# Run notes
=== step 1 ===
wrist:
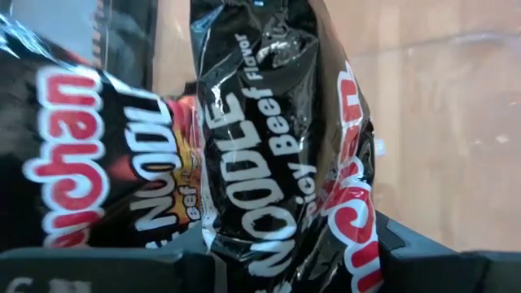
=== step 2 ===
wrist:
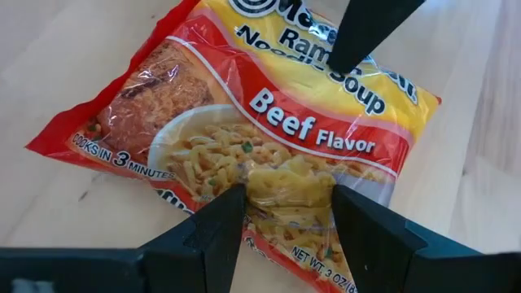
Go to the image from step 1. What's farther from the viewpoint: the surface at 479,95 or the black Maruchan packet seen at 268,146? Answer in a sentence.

The more distant is the surface at 479,95.

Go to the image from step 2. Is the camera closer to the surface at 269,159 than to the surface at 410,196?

yes

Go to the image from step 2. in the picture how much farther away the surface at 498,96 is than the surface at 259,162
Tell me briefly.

2.0 inches, approximately.

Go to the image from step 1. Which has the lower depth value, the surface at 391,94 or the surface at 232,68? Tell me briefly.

The surface at 232,68, it seems.

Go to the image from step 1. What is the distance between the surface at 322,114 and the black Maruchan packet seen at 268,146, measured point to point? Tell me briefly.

Best guess: 0.7 inches.

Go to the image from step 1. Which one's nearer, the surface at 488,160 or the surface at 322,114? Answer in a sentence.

The surface at 322,114 is the nearer one.

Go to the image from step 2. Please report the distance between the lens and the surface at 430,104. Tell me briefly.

Roughly 4.7 inches from the viewpoint.

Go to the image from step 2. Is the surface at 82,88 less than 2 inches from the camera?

no

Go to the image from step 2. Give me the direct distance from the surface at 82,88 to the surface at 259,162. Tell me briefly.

Close to 3.4 inches.

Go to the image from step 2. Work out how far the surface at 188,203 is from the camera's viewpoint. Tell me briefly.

Close to 4.2 inches.

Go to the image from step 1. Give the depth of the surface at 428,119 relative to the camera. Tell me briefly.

Around 6.1 inches.

